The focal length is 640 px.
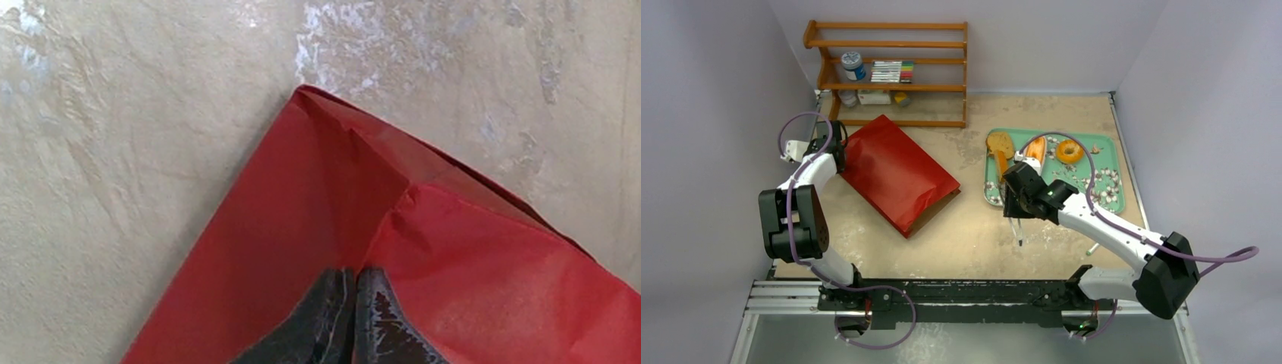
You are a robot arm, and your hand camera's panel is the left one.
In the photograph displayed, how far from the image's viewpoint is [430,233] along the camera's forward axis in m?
0.163

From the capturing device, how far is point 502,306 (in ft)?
0.566

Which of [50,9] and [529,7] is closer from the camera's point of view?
[50,9]

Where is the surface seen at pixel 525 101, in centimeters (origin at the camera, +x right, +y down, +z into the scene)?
(8.3, -3.3, 25.1)

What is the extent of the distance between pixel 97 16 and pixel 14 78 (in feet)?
0.091

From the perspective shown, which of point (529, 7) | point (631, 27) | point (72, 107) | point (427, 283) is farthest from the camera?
point (631, 27)

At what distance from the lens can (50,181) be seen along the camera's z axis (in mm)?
191

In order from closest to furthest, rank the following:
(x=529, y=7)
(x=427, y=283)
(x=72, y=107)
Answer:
(x=427, y=283)
(x=72, y=107)
(x=529, y=7)

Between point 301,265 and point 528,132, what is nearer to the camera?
point 301,265

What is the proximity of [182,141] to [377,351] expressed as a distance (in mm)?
127

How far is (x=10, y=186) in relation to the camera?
0.187m

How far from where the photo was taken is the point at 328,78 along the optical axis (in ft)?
0.712

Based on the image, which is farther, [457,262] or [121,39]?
[121,39]

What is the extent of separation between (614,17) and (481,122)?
81 millimetres

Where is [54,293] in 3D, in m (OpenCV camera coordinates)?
(-0.078, 0.033, 0.197)

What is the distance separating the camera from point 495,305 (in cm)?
17.2

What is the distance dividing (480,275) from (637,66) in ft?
0.532

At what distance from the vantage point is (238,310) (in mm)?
186

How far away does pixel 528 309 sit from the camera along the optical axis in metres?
0.175

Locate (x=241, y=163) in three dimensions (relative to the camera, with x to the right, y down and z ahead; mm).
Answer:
(-25, -6, 211)

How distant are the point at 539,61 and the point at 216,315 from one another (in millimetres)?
160

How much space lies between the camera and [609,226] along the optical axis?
28.4 cm

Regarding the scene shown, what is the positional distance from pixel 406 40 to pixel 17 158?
12.9 cm
